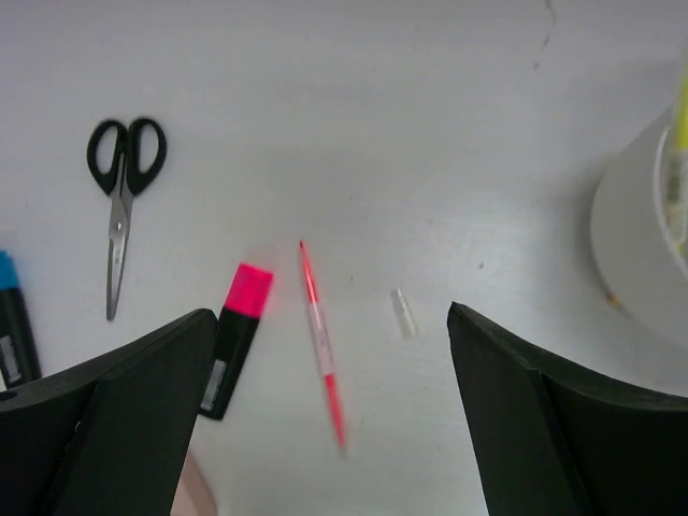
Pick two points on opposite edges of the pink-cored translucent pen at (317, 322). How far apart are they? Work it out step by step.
Real span ≈ 14.1 cm
Endpoints: (301, 241), (343, 448)
Span in pixels = √((343 - 301)² + (448 - 241)²) = 211 px
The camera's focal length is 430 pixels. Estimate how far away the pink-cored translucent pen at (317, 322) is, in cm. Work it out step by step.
Depth = focal length · real span / span in pixels = 430 · 14.1 / 211 = 28.7 cm
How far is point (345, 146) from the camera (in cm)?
31.2
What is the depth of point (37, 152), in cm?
34.5
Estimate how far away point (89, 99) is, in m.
0.35
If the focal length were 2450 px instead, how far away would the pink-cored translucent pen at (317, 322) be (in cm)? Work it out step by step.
Depth = focal length · real span / span in pixels = 2450 · 14.1 / 211 = 163.7 cm
